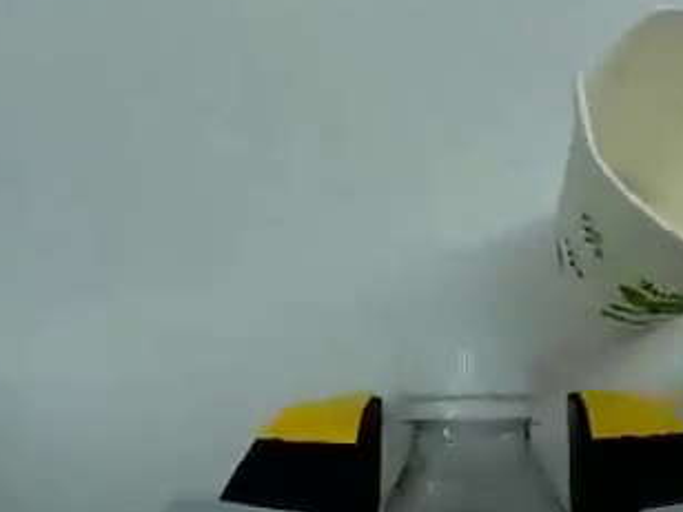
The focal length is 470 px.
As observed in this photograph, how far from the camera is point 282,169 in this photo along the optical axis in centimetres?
17.0

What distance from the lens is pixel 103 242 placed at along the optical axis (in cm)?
17.6

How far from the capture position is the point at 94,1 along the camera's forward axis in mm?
244

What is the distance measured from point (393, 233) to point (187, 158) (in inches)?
3.56

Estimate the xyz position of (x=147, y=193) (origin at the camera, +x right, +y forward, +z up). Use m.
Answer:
(-0.080, 0.179, 0.022)

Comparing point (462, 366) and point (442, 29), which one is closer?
point (462, 366)

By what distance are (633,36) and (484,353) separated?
97mm

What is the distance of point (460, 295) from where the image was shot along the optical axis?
0.14 metres

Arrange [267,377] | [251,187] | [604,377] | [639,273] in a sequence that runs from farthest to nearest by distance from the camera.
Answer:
[251,187] → [267,377] → [604,377] → [639,273]

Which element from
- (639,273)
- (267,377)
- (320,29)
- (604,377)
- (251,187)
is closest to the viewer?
(639,273)

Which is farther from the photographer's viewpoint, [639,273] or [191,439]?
[191,439]

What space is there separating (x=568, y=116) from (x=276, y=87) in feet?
0.39

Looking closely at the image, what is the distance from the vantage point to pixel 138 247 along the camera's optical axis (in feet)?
0.56

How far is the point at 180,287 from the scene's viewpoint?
6.39 inches

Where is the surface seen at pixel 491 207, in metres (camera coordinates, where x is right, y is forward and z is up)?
(0.050, 0.150, 0.016)

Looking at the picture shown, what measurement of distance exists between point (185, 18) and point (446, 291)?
0.623 feet

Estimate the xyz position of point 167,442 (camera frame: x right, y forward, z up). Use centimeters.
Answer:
(-6.3, 14.5, -6.4)

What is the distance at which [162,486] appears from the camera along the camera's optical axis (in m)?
0.14

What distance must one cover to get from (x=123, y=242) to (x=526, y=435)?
0.519 ft

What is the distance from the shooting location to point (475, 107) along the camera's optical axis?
0.537ft

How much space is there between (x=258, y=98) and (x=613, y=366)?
0.541ft

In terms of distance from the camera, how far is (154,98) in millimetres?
197

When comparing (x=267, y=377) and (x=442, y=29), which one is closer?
(x=267, y=377)
